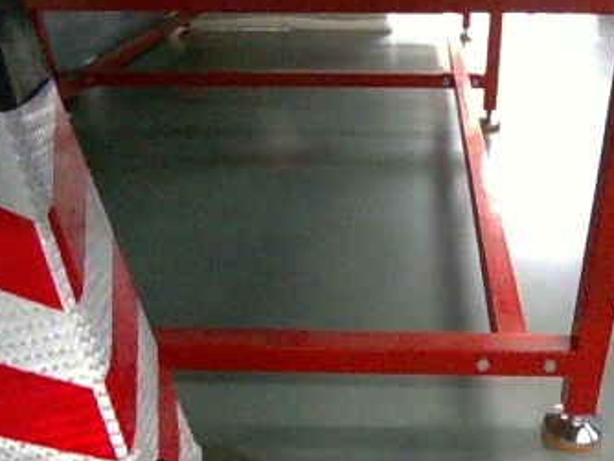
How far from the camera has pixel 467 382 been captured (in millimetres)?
1030

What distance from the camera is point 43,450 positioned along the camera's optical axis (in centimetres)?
56.6

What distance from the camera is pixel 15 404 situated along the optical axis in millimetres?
554

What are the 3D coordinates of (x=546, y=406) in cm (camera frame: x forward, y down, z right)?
(96.5, 24.2, 32.8)

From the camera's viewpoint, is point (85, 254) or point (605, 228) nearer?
point (85, 254)

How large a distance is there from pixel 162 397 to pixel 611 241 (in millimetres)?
485

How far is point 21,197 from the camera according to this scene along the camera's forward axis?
51.3 centimetres

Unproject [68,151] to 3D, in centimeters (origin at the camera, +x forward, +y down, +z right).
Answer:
(57.7, -5.6, -17.4)

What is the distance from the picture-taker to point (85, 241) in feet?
1.889

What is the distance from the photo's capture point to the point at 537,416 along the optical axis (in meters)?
0.950

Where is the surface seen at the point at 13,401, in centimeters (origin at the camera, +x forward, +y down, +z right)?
(55.3, 12.6, -21.2)

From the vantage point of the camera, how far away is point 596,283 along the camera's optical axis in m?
0.784

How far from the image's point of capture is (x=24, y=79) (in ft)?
1.723

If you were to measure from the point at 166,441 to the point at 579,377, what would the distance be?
0.487 m

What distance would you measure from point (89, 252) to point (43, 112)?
10.5cm

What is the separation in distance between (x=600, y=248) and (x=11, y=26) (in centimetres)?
58.0

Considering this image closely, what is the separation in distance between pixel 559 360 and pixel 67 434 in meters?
0.551

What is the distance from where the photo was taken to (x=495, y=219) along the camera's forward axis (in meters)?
1.178

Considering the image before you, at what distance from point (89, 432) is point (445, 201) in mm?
1196
